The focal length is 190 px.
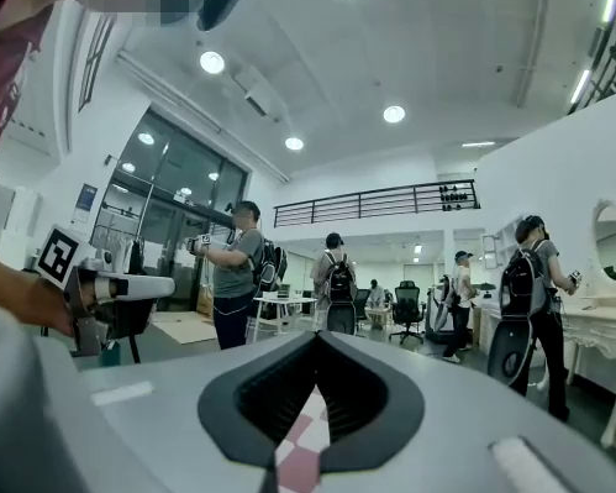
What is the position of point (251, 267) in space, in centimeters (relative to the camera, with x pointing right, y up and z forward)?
(-42.7, -15.8, 138.2)

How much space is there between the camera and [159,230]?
12.173ft

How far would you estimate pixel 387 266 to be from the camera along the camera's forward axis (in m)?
8.097

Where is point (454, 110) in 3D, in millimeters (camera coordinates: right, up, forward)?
(4141, 3885, 3718)

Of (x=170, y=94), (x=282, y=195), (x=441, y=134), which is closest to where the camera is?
(x=170, y=94)

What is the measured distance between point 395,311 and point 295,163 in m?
5.765

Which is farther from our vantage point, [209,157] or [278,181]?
[278,181]

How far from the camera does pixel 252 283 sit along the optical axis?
141.3 centimetres

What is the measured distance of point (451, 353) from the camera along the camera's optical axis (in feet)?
6.719

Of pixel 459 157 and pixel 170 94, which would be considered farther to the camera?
pixel 459 157

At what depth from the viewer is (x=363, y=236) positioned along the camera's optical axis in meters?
4.824

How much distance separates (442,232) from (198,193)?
249.54 inches

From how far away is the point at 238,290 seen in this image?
1.327 meters

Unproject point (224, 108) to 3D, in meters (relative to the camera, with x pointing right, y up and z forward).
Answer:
(-2.400, 3.850, 4.326)

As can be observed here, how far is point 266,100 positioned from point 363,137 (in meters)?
3.215

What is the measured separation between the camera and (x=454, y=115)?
152.41 inches

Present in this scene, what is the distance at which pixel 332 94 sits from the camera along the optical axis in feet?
13.749

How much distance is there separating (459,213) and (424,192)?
1051 millimetres

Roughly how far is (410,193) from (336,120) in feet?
10.293

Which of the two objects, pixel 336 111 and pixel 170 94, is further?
pixel 336 111

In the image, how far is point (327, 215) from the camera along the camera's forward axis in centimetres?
547.0

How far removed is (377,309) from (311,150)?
17.896ft

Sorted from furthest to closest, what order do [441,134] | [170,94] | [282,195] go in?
[282,195]
[441,134]
[170,94]
